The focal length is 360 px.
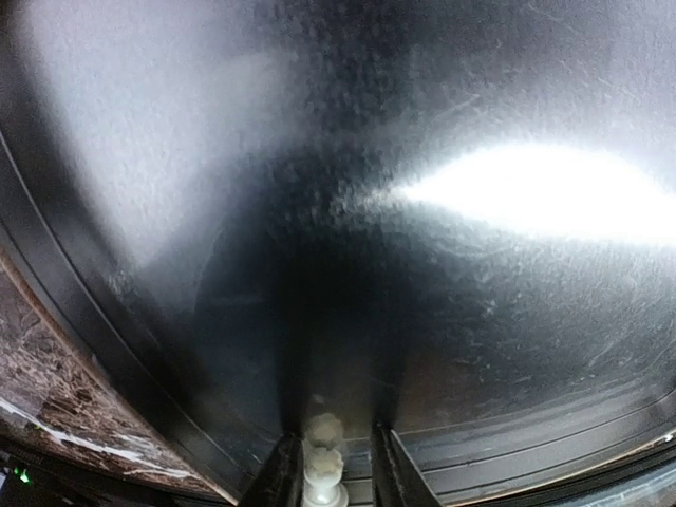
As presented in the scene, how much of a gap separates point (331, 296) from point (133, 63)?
0.048 m

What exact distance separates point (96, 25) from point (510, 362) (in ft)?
0.317

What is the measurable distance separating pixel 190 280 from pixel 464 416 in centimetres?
7.3

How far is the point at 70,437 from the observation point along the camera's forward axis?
11.8 centimetres

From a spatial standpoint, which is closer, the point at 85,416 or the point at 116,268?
the point at 116,268

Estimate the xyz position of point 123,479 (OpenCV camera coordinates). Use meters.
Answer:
(-0.104, 0.113, 0.138)

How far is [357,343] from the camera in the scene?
0.223ft

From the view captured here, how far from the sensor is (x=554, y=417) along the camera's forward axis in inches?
3.33

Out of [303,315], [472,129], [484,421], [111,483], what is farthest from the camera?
[111,483]

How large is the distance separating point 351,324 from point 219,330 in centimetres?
2.6

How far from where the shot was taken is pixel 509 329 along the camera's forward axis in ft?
0.210

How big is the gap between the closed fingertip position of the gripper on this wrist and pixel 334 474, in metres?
0.009

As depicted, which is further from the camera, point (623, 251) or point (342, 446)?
point (342, 446)

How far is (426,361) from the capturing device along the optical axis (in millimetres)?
71

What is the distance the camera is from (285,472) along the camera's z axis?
0.070 meters

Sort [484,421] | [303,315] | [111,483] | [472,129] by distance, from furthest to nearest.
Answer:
[111,483], [484,421], [303,315], [472,129]

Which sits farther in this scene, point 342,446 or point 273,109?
point 342,446

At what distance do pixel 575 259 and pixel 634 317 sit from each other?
0.030 metres

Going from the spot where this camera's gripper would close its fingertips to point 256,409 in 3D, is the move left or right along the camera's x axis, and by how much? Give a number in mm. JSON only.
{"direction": "left", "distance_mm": 21}

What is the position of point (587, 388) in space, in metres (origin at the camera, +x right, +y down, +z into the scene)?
(0.071, 0.036, 0.077)

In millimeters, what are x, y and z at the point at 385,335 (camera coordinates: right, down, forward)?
(11, 15, 66)

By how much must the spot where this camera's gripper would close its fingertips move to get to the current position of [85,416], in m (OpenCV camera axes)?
(-0.091, 0.005, 0.009)

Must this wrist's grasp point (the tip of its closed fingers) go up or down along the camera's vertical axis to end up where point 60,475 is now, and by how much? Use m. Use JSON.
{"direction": "down", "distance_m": 0.073}

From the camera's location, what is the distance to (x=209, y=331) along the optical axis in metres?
0.068

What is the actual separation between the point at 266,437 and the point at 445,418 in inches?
1.93

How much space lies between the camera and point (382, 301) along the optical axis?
2.42 inches

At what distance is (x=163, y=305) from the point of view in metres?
0.065
